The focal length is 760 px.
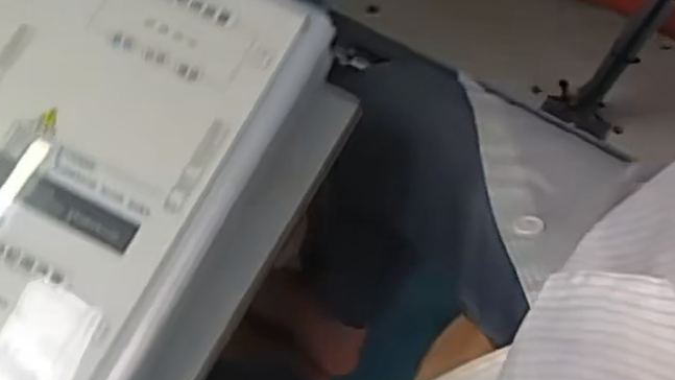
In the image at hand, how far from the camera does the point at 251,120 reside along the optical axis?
45.0cm

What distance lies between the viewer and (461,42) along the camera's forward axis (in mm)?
913

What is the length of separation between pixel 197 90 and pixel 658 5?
0.402 metres

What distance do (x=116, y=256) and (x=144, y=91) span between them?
99 mm

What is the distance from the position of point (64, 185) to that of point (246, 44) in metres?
0.135

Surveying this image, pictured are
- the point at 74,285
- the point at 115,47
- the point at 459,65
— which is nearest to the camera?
the point at 74,285

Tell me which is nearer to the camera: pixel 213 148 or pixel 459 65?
pixel 213 148

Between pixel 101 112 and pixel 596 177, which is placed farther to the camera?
pixel 596 177

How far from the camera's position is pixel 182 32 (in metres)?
0.461

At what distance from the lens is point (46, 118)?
0.438m

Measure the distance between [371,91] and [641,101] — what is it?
40.2cm

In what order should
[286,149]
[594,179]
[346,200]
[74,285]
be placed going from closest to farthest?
[74,285] < [286,149] < [594,179] < [346,200]

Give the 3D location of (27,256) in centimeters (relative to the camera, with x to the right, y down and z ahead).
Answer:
(-16.9, 3.6, 41.4)

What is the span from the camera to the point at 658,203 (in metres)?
0.319

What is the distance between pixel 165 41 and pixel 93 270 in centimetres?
14.4

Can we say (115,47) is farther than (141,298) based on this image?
Yes

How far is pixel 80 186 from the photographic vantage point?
16.82 inches

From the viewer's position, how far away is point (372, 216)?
0.694m

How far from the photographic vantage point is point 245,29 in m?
0.462

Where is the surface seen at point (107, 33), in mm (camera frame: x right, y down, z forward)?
(-140, -95, 460)

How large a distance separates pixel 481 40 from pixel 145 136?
572 millimetres

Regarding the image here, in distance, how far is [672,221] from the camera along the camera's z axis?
0.299 m

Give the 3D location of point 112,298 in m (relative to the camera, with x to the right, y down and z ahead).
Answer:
(-0.121, 0.058, 0.409)
